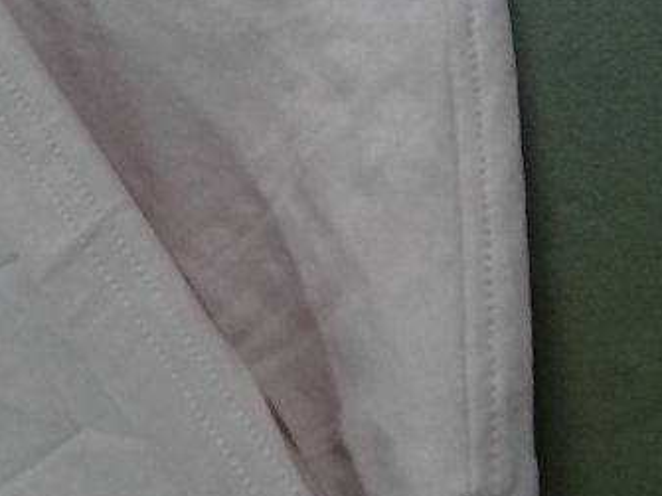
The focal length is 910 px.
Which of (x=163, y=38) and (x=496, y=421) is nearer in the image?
(x=496, y=421)

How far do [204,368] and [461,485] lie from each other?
5.9 cm

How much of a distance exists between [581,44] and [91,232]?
0.111 metres

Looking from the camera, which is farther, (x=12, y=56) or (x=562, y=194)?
(x=12, y=56)

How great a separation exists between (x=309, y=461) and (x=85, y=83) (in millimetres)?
99

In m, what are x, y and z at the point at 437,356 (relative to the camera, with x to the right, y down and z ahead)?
(0.021, 0.021, 0.178)

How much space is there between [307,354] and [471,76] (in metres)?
0.069

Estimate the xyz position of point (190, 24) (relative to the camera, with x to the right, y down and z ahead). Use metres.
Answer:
(-0.031, -0.050, 0.206)

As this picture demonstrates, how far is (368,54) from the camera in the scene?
0.643ft

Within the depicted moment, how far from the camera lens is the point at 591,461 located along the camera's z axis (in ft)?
0.619

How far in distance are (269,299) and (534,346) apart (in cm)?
5.9

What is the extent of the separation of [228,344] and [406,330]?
4.2cm

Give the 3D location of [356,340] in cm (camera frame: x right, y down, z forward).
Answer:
(0.5, 2.0, 19.1)

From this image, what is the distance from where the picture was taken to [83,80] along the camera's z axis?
21.2 cm

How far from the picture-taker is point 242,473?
0.181 metres

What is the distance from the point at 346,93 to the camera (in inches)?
7.76

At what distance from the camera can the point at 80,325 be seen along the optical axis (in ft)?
0.672

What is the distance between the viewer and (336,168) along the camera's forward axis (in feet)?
0.646

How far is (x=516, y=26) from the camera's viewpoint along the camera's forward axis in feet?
0.621

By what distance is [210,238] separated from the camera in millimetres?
209
